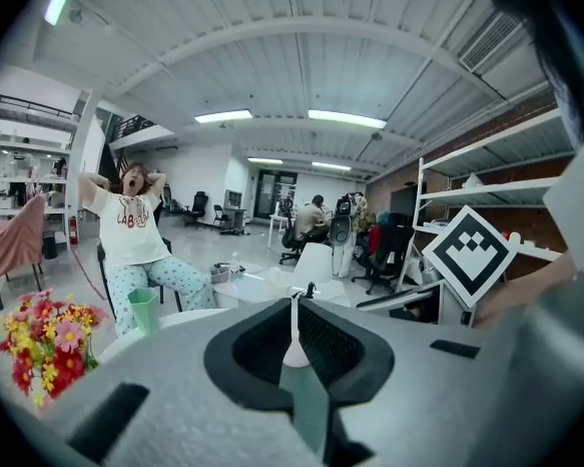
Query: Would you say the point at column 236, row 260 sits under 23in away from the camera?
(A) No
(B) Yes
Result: A
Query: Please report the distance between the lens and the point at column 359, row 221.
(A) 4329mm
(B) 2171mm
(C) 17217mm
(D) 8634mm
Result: B
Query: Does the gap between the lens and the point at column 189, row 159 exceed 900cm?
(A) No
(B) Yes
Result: A
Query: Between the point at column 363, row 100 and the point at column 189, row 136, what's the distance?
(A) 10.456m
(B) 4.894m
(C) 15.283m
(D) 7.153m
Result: B
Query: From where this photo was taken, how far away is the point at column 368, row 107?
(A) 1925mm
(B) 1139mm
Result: A
